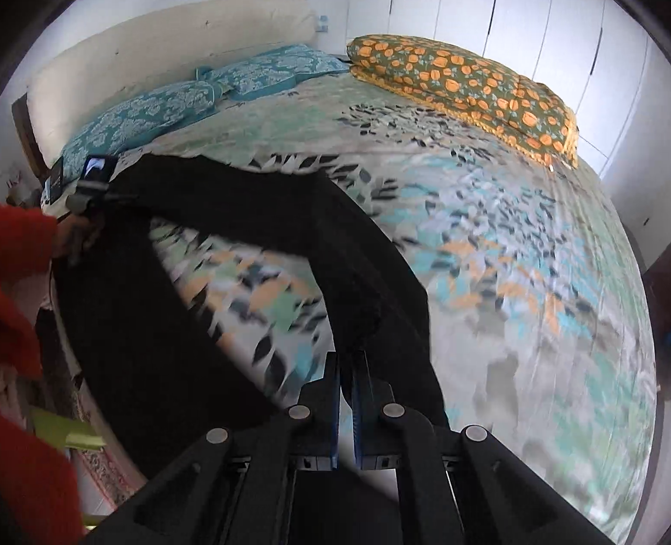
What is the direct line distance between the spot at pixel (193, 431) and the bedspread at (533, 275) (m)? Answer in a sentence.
The straight-line distance between the spot at pixel (193, 431) and the bedspread at (533, 275) is 0.482 metres.
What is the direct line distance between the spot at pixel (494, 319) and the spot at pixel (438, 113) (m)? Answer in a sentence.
The straight-line distance between the spot at pixel (494, 319) and the spot at pixel (438, 113) is 0.856 metres.
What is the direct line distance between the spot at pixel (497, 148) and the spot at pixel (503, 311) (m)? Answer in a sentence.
The straight-line distance between the spot at pixel (497, 148) and the spot at pixel (503, 311) is 0.622 metres.
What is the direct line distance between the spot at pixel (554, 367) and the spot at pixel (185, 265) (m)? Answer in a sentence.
The straight-line distance between the spot at pixel (554, 367) and the spot at pixel (185, 265) is 0.518 metres.
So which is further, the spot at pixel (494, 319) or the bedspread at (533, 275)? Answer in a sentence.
Between the spot at pixel (494, 319) and the bedspread at (533, 275), the more distant from the lens is the bedspread at (533, 275).
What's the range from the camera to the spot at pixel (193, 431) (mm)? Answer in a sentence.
Along the camera's viewing axis, the spot at pixel (193, 431) is 170 millimetres out.
